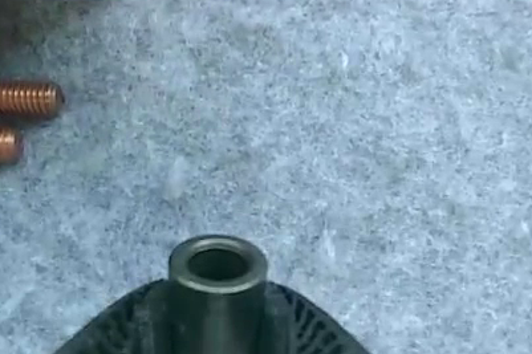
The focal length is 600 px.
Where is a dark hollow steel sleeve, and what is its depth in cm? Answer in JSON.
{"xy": [228, 295], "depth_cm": 10.6}
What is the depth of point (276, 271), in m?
0.159
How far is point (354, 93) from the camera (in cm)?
16.1
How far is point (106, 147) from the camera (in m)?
0.164
